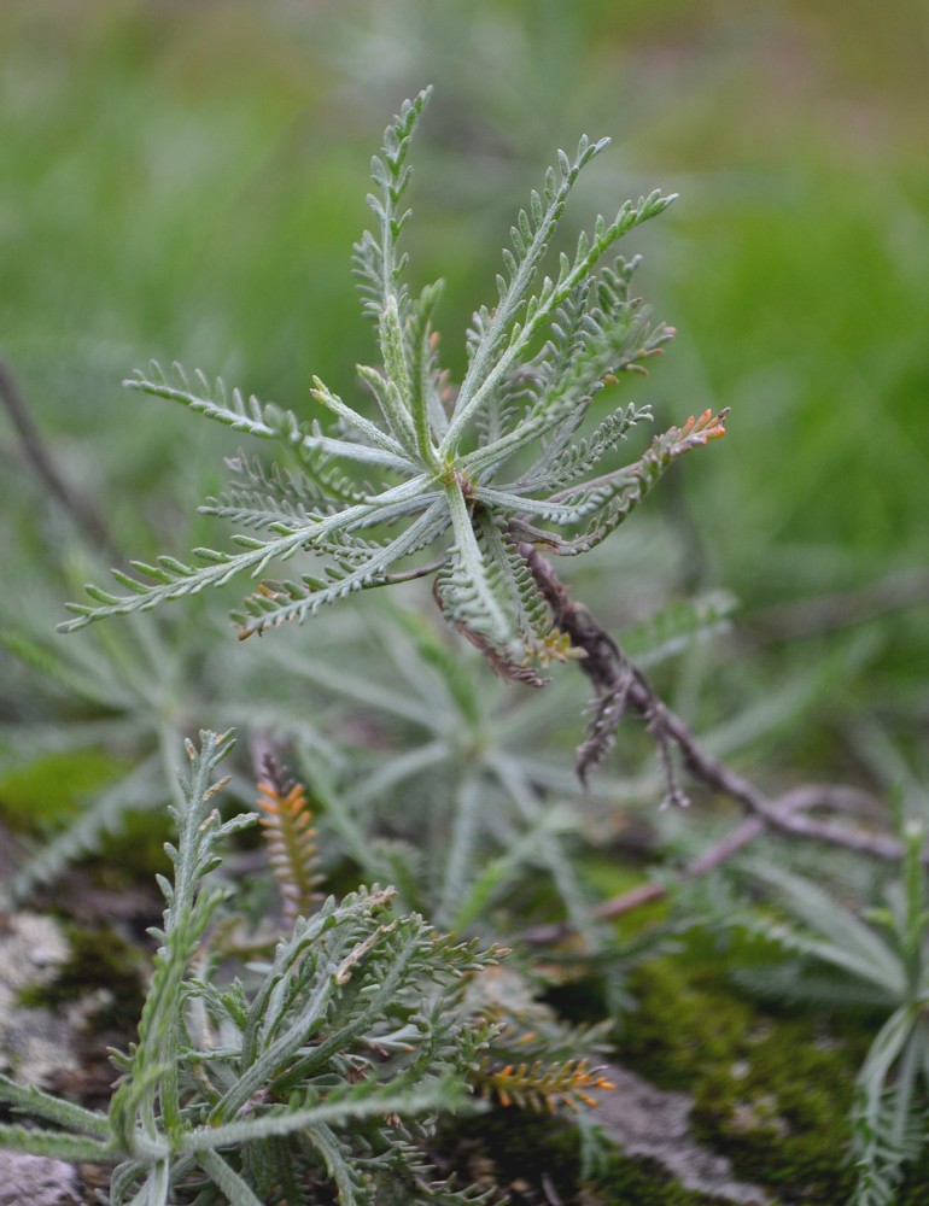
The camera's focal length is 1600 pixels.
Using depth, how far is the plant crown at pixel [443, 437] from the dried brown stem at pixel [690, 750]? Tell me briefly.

Best guess: 5.2 cm.

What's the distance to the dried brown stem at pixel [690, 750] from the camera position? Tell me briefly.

Close to 19.4 cm.

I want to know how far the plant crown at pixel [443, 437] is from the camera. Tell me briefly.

17.0 cm from the camera.

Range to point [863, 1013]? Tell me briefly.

That's 21.8 cm.

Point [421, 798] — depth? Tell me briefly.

About 24.2 cm from the camera.

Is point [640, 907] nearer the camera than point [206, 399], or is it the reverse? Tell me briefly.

Point [206, 399] is in front.

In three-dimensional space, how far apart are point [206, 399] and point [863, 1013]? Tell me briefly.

Estimated: 12.4 cm.

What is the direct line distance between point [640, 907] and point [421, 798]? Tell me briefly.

I'd say 3.7 cm.

